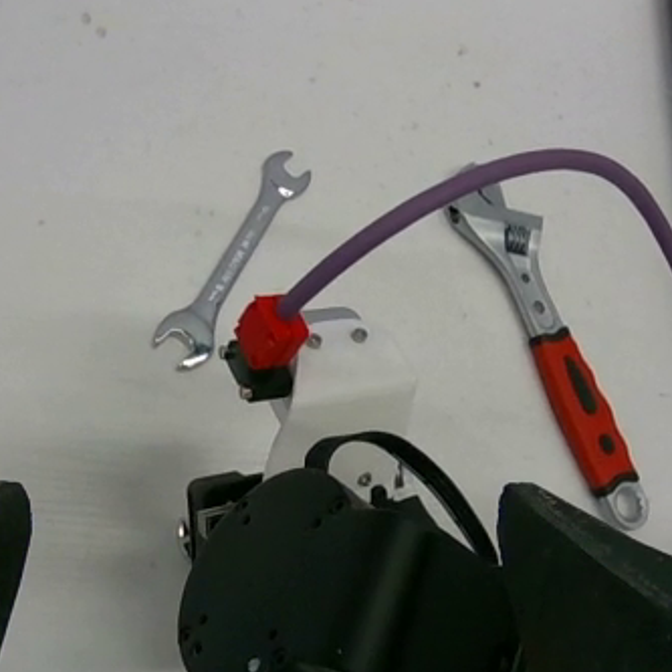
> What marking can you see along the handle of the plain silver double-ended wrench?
Small raised lettering
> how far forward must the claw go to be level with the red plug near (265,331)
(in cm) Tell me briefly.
Something like 10.9 centimeters.
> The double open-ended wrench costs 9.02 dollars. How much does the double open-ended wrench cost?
9.02 dollars
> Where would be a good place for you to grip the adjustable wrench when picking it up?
Around its red and black handle
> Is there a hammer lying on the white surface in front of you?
No, there is no hammer in view.
